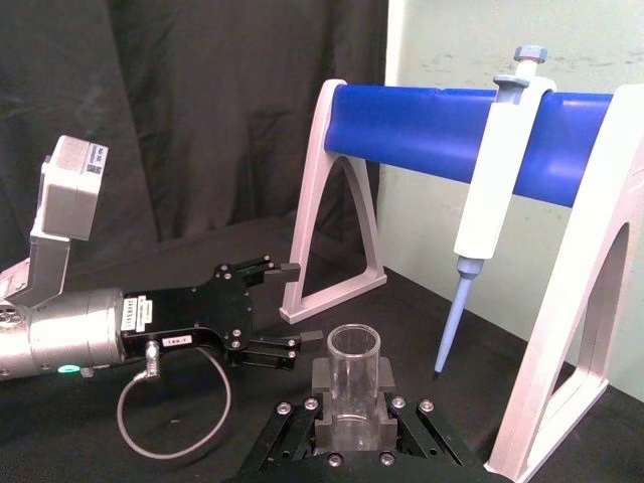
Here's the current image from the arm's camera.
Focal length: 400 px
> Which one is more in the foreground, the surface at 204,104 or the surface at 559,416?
the surface at 559,416
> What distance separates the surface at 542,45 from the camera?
roughly 24.3in
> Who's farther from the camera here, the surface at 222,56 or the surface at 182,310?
the surface at 222,56
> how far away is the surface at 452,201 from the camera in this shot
roughly 33.5in
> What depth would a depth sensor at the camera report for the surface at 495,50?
roughly 26.8in
